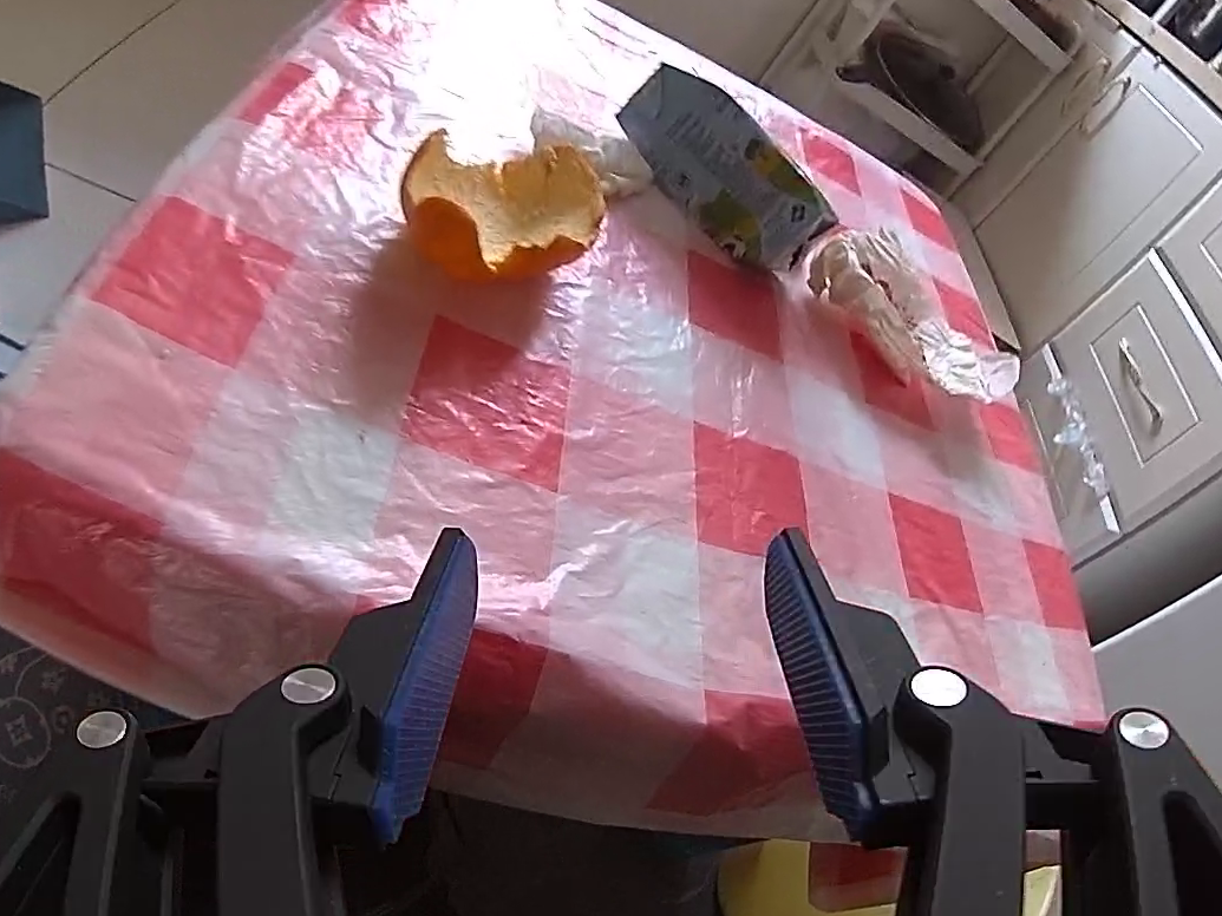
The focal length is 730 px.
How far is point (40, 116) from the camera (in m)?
0.668
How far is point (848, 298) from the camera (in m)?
0.375
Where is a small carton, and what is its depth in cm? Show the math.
Position in the image: (708, 151)
Opposite edges: (684, 209), (763, 130)
Size in pixels = √((763 - 684)² + (209 - 130)²) = 112 px
Actual size ≈ 6.0 cm
Distance from the camera = focal length · actual size / size in pixels = 730 · 6.0 / 112 = 39.1 cm
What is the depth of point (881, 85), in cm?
113.5
